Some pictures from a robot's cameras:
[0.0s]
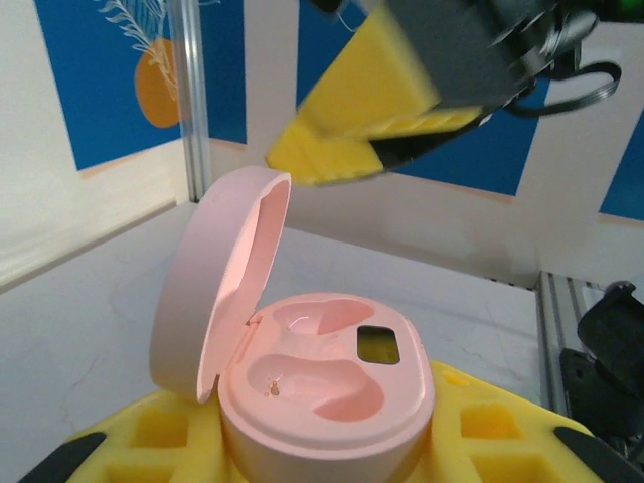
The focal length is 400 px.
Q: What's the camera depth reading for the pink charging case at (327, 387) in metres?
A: 0.071
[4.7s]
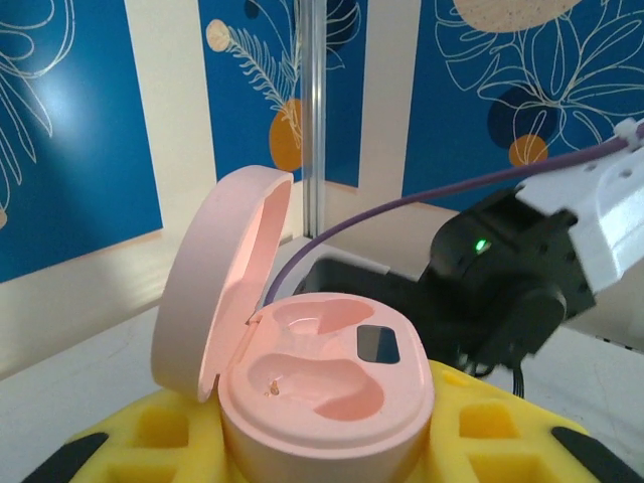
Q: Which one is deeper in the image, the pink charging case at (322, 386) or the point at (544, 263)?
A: point at (544, 263)
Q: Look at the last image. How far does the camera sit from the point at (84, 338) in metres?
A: 0.632
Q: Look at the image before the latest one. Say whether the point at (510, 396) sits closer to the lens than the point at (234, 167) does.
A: Yes.
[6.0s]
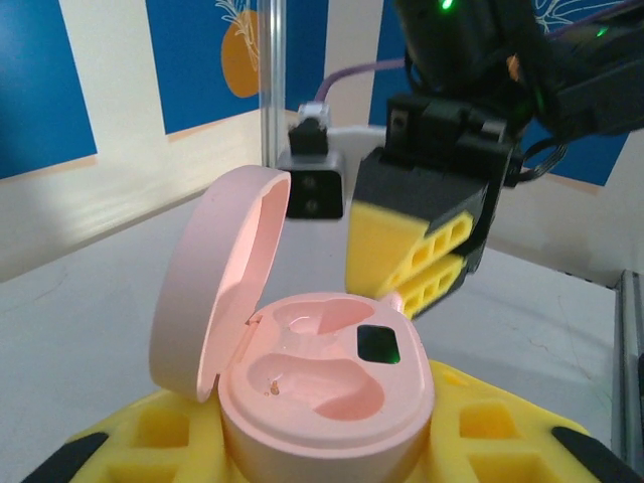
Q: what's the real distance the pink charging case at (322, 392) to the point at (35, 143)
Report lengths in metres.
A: 0.616
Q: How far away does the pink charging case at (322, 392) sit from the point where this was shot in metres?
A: 0.071
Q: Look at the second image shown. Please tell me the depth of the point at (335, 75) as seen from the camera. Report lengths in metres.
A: 0.859
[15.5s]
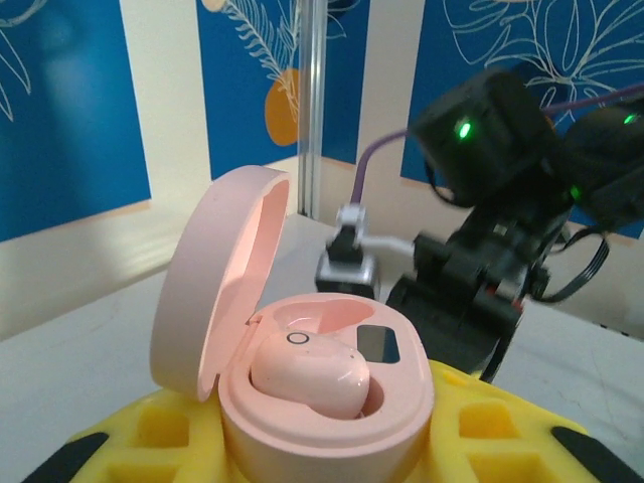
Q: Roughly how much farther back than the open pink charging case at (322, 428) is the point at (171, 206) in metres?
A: 0.641
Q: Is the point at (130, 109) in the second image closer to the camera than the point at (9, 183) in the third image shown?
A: No.
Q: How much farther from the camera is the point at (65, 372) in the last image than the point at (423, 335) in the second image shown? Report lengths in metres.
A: 0.268
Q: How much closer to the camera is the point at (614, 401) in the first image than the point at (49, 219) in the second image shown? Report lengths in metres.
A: 0.165
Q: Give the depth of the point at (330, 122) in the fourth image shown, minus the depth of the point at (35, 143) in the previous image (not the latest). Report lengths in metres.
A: 0.367
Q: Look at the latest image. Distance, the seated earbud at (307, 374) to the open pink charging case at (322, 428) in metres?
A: 0.009
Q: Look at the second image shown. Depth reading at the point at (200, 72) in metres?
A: 0.675
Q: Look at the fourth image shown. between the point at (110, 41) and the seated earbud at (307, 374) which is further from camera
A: point at (110, 41)
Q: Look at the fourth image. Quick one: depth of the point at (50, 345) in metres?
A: 0.522
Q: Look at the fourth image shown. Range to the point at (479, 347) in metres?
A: 0.196
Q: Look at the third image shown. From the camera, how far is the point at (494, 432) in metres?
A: 0.069
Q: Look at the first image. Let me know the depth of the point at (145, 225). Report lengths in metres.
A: 0.756
